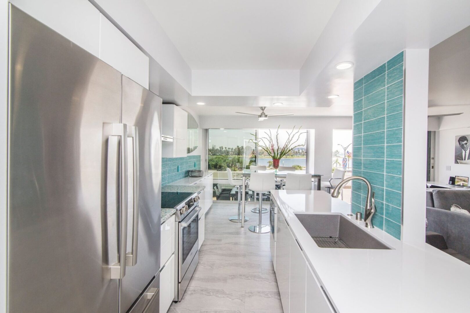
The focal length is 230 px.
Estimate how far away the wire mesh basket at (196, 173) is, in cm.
499.6
